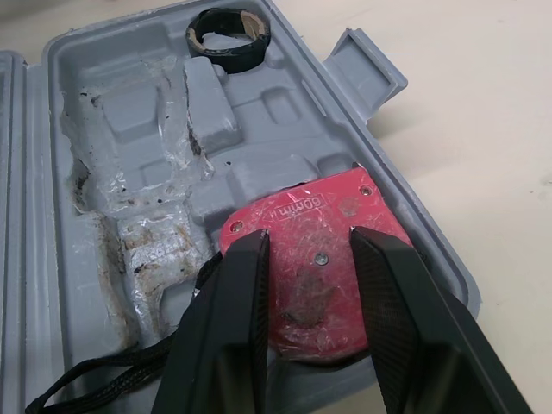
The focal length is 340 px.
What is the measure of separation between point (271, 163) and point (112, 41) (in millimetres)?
123

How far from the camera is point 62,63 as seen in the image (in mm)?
172

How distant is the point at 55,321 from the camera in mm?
103

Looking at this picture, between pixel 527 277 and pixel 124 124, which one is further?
pixel 124 124

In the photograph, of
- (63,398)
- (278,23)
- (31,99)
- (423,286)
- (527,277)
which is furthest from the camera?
(278,23)

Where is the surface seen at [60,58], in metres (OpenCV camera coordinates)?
(-0.113, -0.077, 0.172)

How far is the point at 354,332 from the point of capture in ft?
0.30

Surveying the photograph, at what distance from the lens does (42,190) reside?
5.14 inches

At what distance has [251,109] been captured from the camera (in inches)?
6.20

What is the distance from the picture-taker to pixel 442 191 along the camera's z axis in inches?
5.63

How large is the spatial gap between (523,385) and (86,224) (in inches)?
6.00

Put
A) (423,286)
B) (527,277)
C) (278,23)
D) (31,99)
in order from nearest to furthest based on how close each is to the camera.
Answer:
(423,286) < (527,277) < (31,99) < (278,23)

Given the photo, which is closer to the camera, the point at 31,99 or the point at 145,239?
the point at 145,239

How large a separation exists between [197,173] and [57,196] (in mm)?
53

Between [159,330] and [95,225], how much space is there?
0.04m

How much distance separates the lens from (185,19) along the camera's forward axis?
0.18 meters

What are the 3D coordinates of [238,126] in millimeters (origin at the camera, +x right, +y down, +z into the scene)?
(-18, -35, 145)

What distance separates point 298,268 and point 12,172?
0.401 feet

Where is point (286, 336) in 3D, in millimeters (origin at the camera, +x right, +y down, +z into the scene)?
(2, 35, 93)

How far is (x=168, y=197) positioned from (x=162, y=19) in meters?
0.11

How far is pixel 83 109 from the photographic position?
0.561 ft

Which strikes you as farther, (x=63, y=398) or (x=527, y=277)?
(x=527, y=277)

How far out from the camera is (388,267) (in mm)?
72
